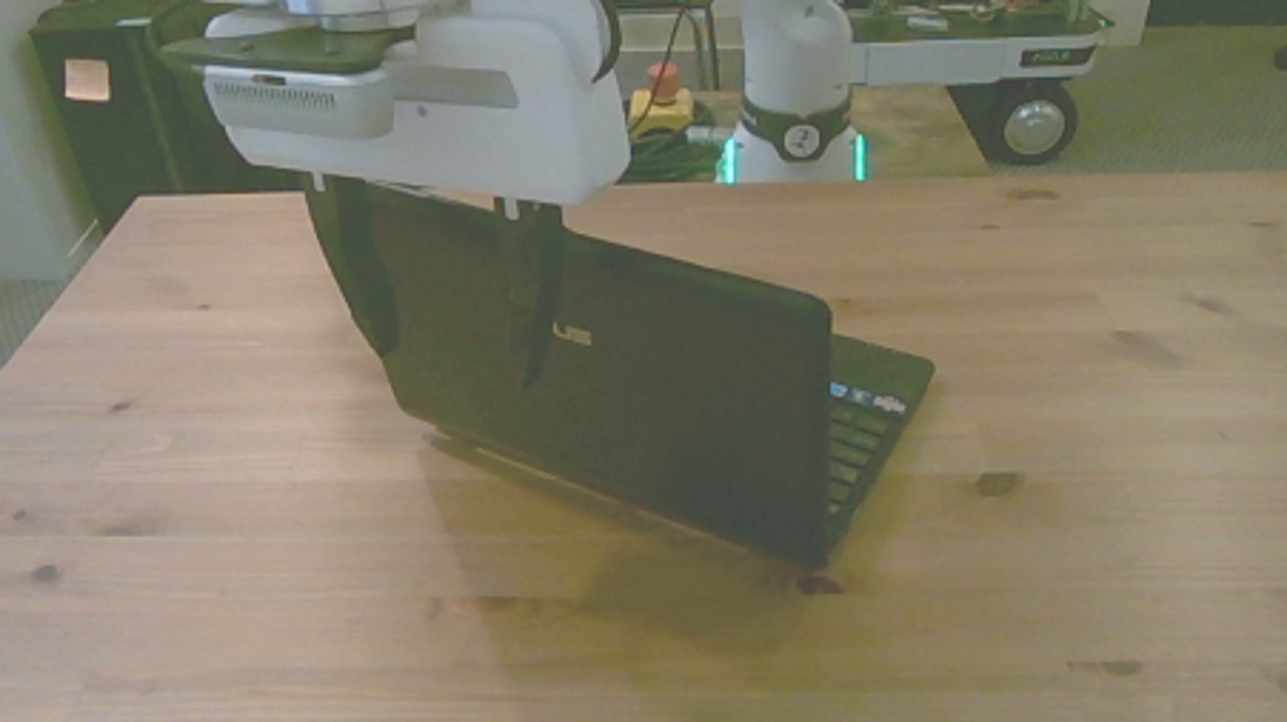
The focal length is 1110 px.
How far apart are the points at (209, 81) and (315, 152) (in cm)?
5.9
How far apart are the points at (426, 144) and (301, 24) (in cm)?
7.1
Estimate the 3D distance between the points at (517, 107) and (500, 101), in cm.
0.8
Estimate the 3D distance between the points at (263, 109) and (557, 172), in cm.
15.2
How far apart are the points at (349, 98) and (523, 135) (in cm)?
8.6
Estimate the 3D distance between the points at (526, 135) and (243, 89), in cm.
14.9
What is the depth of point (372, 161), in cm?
46.9
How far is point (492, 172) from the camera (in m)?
0.44
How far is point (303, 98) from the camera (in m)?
0.47
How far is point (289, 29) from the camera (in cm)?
45.1
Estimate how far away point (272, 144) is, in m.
0.49
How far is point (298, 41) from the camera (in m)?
0.46
